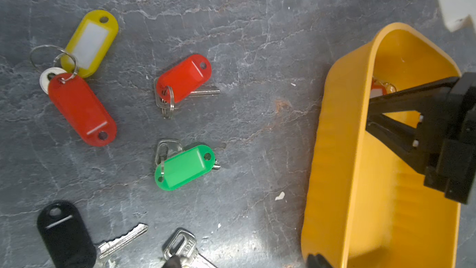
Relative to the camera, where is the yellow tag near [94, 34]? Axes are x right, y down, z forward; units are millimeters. [-101, -62, 155]
